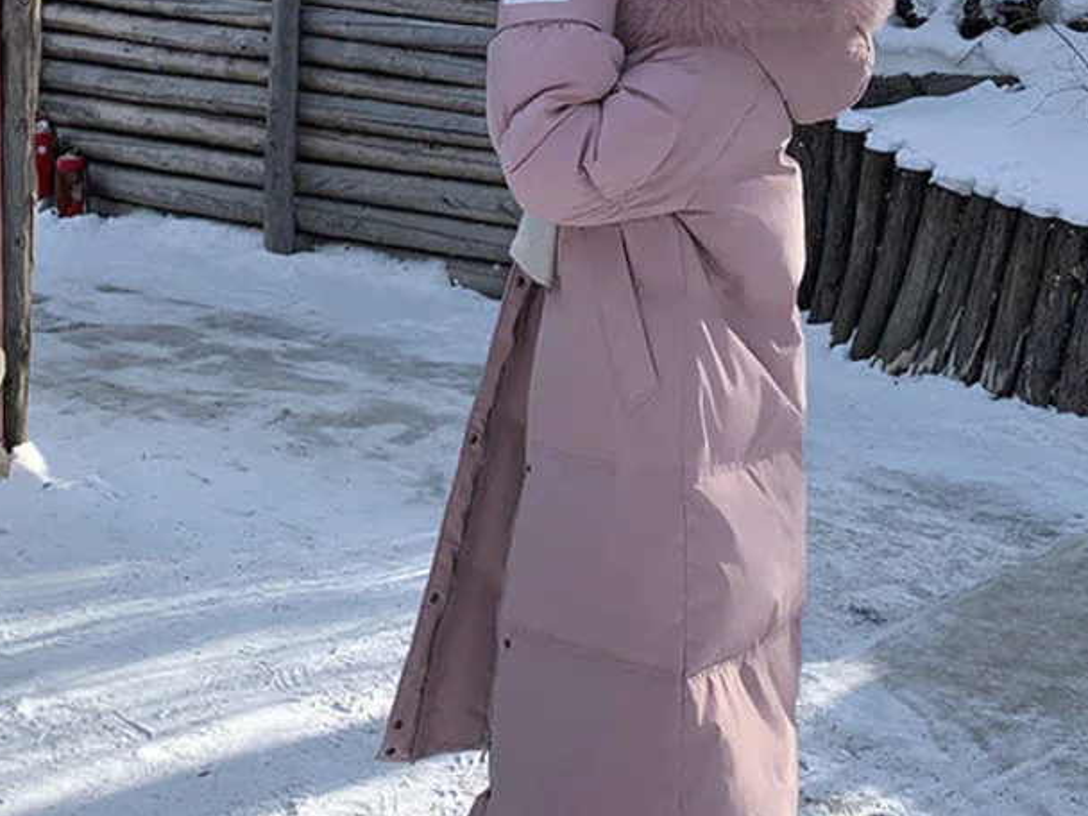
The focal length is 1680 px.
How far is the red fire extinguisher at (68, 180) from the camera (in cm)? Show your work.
Opposite edges: (70, 152), (69, 217)
True size ~ 34.1 cm
Apparent size = sqrt((70 - 69)**2 + (217 - 152)**2) = 65 px
Distance = focal length * true size / apparent size = 1680 * 34.1 / 65 = 881.4 cm
